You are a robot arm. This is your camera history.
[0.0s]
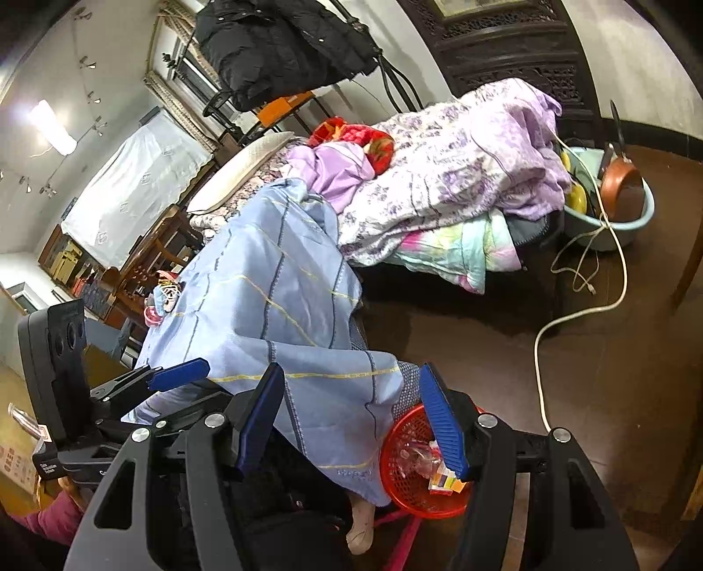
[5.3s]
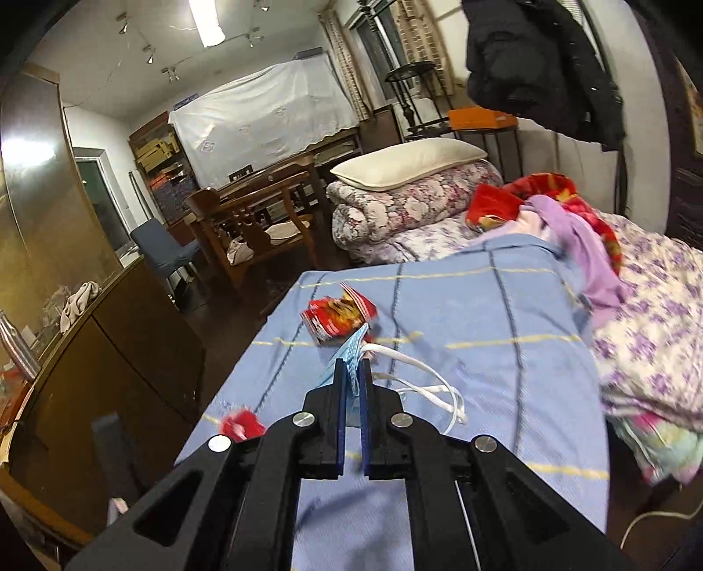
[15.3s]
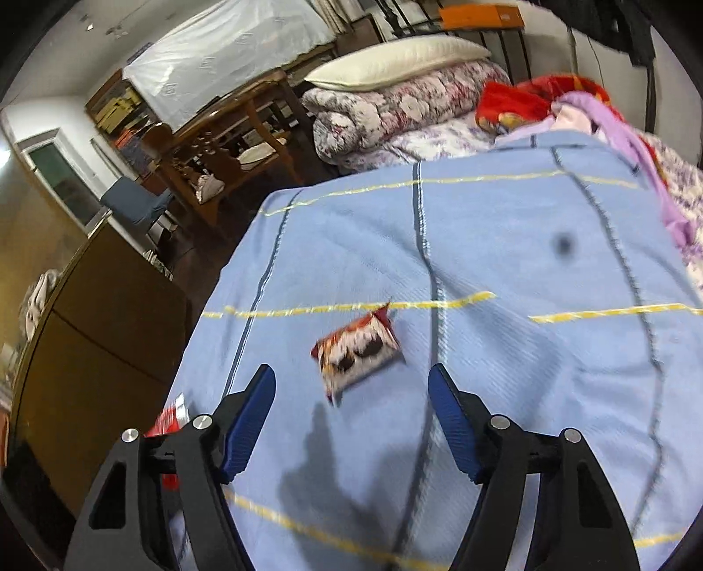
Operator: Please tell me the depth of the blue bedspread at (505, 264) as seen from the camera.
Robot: 6.5 inches
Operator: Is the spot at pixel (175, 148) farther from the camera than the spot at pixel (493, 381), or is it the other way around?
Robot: the spot at pixel (175, 148)
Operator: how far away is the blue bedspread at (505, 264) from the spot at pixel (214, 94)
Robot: 120.2 inches
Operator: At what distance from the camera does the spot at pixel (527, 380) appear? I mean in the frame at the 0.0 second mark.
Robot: 19.7 inches
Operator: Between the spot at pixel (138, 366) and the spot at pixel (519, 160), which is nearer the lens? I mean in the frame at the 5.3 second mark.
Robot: the spot at pixel (138, 366)
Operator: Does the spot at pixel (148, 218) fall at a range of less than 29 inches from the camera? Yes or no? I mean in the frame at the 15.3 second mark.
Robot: no
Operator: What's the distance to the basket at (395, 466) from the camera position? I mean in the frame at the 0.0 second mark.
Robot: 16.7 inches
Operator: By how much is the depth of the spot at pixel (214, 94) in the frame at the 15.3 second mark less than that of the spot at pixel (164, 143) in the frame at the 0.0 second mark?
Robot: 21.4 inches
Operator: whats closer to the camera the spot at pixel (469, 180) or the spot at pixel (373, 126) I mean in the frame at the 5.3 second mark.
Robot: the spot at pixel (469, 180)
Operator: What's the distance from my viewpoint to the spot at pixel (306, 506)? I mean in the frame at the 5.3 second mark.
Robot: 7.8 inches
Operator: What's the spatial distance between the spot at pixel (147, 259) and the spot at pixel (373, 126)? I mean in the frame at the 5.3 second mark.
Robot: 104.8 inches
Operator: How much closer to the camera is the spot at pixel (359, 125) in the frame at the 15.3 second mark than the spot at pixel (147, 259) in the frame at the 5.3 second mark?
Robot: 45.9 inches
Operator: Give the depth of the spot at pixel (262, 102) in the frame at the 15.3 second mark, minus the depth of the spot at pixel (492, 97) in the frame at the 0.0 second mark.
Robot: 23.3 inches
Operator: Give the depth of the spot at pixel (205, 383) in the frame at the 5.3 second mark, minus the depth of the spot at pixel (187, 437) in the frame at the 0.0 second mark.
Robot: 43.7 inches
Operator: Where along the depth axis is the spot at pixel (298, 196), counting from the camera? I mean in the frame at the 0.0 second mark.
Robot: 24.8 inches
